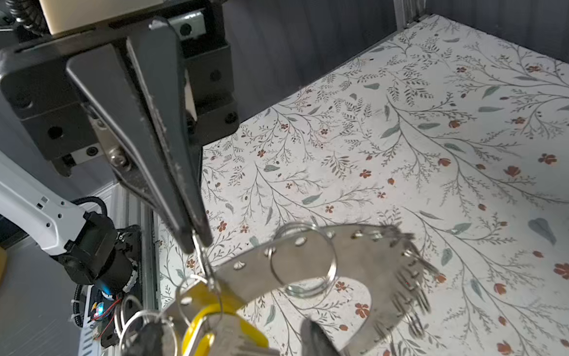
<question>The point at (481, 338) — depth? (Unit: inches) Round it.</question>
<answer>Looks like 15 inches.</answer>
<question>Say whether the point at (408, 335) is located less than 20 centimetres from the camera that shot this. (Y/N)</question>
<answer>N.</answer>
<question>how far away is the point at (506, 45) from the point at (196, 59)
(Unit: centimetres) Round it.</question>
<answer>65 centimetres</answer>
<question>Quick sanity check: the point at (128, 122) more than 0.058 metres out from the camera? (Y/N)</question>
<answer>Y.</answer>
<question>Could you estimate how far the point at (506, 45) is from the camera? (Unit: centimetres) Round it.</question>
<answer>Somewhere near 62 centimetres.</answer>
